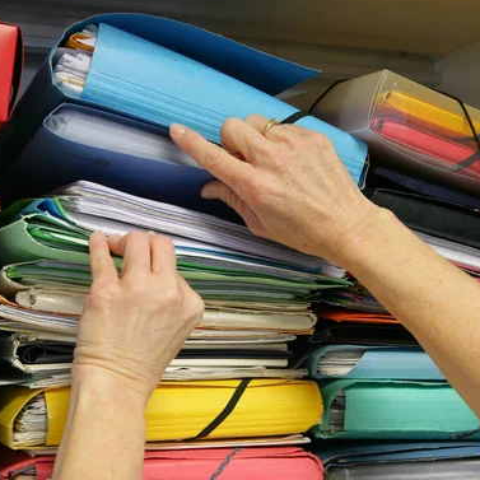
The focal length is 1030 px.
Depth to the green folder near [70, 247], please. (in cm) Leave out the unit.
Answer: 82.9
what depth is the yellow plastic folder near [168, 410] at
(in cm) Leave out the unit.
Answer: 87.1
